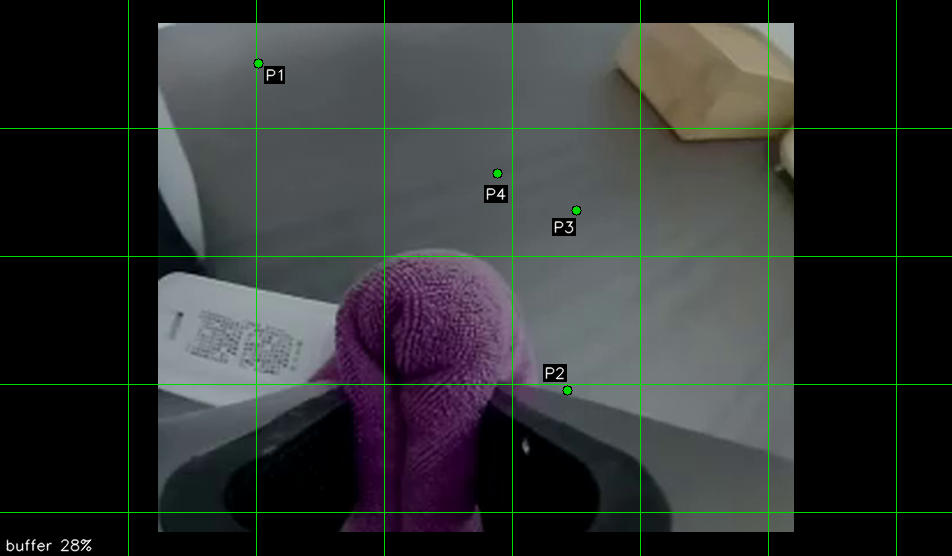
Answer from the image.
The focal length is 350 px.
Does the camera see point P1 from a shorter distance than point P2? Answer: nope
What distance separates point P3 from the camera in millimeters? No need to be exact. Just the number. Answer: 214
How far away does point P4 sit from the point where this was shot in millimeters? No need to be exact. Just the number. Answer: 210
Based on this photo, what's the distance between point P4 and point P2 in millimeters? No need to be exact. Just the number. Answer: 128
